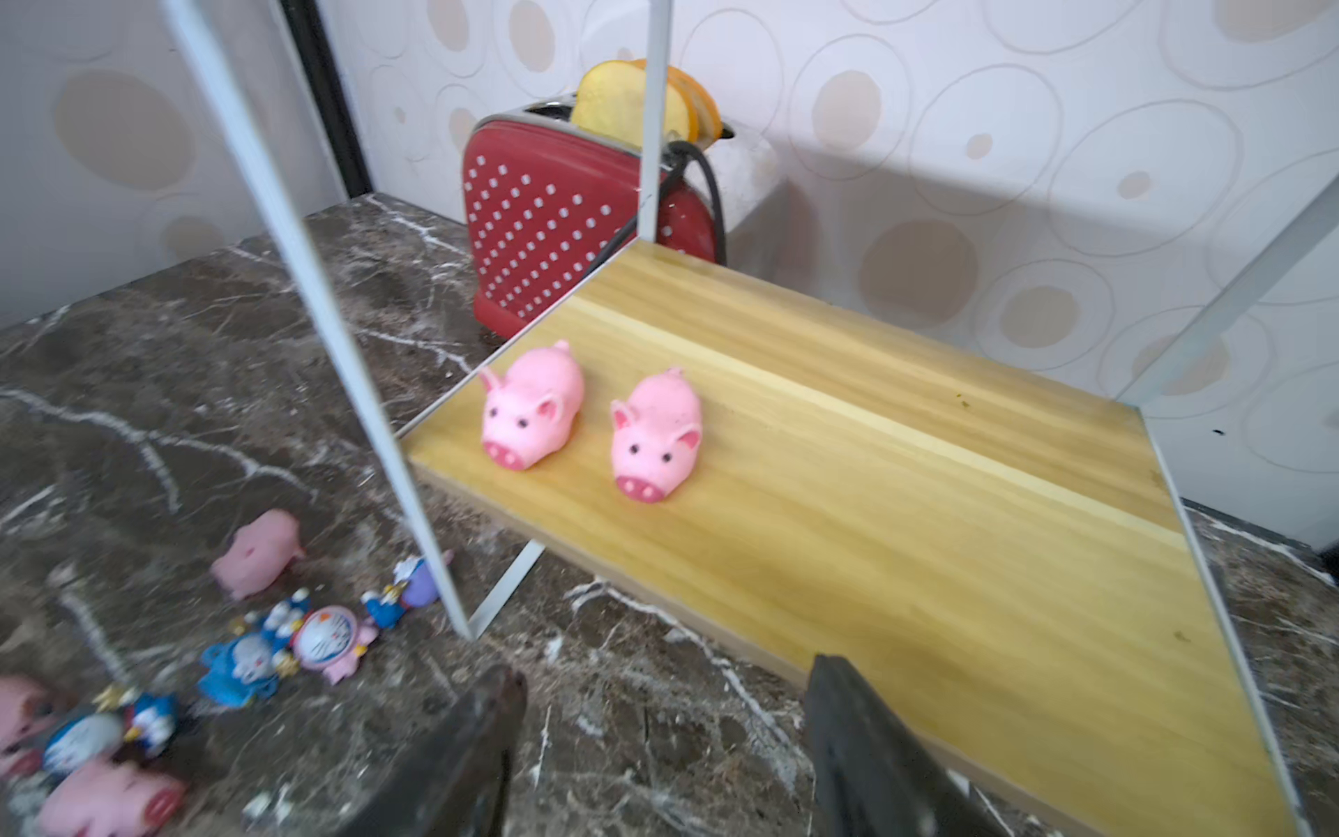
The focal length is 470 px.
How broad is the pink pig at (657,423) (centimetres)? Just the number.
3
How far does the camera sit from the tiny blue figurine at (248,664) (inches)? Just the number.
10
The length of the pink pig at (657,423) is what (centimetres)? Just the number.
4
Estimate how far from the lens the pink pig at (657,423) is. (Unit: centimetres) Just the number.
16
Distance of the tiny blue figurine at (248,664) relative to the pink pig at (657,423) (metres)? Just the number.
0.26
